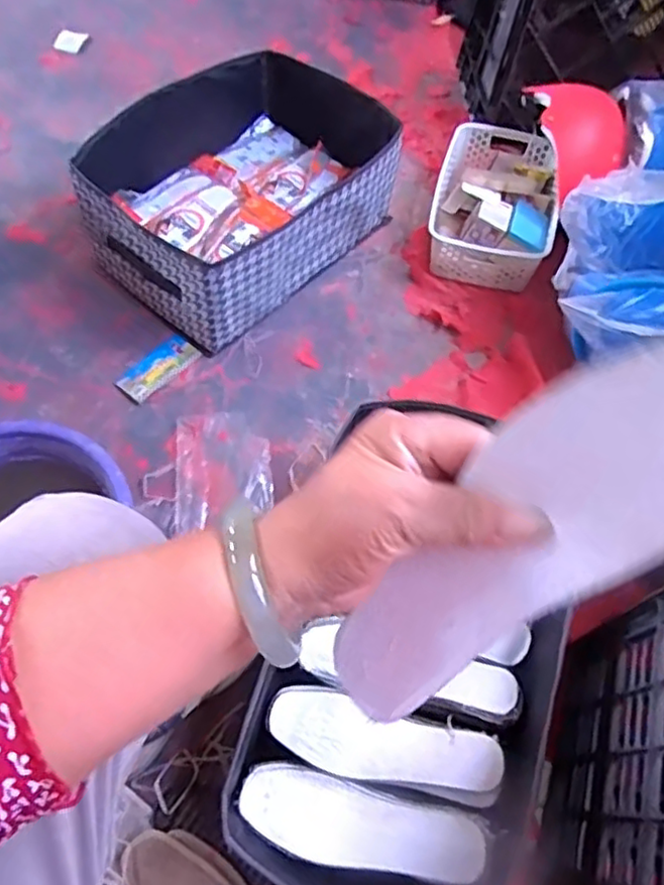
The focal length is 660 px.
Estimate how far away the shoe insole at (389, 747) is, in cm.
63.6
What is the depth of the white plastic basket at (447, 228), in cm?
112.8
